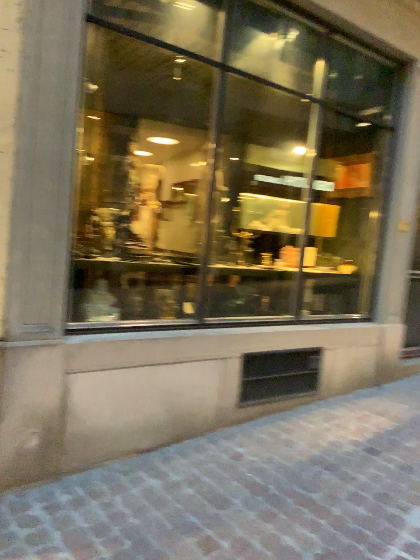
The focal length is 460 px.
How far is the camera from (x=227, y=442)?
2.56m

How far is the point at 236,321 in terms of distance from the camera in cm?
280

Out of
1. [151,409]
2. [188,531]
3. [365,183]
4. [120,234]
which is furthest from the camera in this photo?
[365,183]

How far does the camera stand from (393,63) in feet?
11.0

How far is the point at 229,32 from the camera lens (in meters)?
2.78

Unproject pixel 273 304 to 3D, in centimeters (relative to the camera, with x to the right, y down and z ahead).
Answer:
(44, 21, 317)

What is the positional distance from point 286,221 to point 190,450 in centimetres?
171

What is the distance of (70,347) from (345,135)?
299 centimetres

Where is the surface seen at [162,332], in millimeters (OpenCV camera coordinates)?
(-246, 304, 2398)

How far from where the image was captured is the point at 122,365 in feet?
7.39

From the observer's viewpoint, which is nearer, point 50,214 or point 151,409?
point 50,214

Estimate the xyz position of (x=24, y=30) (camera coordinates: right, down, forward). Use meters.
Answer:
(-0.75, -0.98, 1.87)

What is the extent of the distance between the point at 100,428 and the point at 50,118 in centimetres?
144

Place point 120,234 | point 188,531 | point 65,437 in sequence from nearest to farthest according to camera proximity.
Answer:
point 188,531 < point 65,437 < point 120,234

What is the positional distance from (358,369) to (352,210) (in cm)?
138

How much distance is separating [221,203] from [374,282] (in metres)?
1.56

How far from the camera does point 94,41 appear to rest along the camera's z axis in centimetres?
204

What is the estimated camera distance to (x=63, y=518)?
1.89 meters

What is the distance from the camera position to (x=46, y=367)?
2.04 metres

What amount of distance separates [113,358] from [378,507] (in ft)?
4.48

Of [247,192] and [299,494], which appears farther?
[247,192]

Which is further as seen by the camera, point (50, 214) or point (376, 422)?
point (376, 422)

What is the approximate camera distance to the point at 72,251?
2.06 meters
